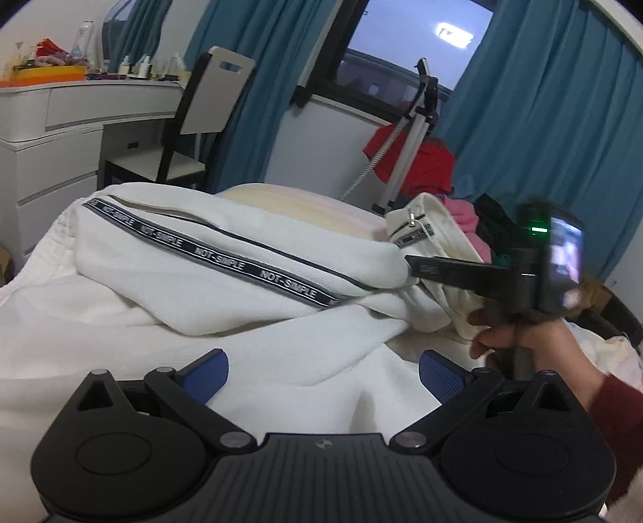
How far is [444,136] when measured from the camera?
1330 mm

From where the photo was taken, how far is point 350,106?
1.488 meters

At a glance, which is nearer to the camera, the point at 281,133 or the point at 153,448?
the point at 153,448

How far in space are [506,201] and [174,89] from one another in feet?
5.766

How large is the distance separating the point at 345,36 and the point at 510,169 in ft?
3.914

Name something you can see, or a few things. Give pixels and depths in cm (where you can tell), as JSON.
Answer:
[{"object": "metal stand", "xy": [405, 153], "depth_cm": 106.5}, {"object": "white dresser", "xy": [52, 133]}, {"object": "white hooded jacket", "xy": [225, 278]}]

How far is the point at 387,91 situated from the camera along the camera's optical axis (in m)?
1.454

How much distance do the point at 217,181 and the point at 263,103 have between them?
530mm

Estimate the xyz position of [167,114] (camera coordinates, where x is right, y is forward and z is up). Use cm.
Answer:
(-66.7, 106.5, 71.2)

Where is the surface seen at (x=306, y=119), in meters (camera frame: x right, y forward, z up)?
(-0.082, 1.549, 0.892)

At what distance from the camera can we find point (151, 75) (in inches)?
42.00

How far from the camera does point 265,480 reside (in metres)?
0.050

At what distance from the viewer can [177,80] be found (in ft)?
3.745

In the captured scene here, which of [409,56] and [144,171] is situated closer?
[144,171]

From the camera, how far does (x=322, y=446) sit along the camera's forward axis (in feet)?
0.194

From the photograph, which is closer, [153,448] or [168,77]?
[153,448]

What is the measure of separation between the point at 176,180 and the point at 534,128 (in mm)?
1821

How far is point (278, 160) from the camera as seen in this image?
1.697 m
